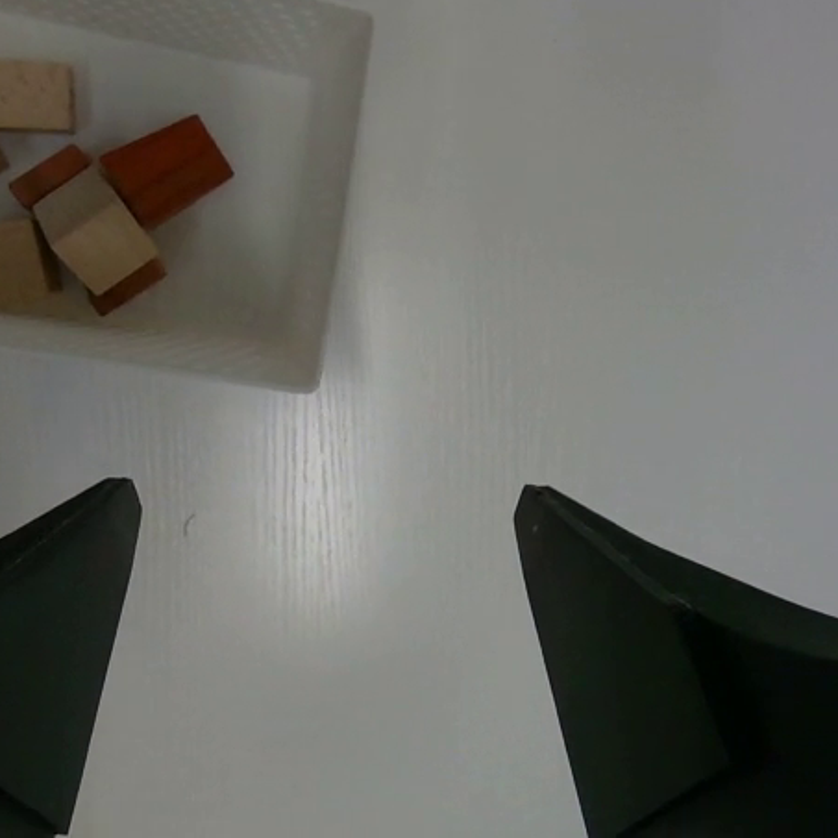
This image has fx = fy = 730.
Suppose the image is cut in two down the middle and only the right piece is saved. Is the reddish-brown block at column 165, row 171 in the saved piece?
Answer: no
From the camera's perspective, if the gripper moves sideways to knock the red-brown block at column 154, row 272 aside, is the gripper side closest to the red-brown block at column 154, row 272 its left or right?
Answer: left
